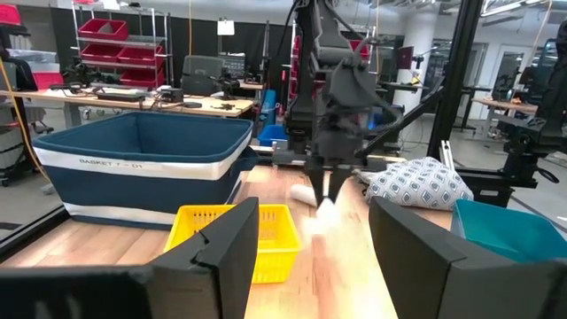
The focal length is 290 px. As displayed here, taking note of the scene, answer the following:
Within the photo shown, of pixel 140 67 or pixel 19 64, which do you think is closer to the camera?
pixel 19 64

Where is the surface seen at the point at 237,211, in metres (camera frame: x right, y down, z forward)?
(-0.015, 0.016, 0.092)

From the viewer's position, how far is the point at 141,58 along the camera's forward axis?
3.583 metres

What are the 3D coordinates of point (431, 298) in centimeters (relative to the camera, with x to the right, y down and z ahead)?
(3.4, 3.2, 6.7)

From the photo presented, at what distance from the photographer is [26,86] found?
2014 millimetres

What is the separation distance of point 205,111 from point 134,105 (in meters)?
0.495

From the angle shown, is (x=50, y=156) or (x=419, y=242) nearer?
(x=419, y=242)

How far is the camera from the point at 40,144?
0.388m

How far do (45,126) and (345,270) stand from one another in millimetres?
3132

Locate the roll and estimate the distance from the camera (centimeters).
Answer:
[325, 210], 48.2 centimeters

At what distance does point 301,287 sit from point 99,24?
473.3 cm

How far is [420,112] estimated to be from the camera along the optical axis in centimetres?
71.9

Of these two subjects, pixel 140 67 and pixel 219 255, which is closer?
pixel 219 255

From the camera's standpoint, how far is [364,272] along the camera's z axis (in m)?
0.388

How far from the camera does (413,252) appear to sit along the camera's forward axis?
0.241ft

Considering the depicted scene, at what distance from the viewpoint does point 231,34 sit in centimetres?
381.1

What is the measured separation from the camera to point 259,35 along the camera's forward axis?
12.343 feet

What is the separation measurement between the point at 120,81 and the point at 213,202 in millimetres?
3900
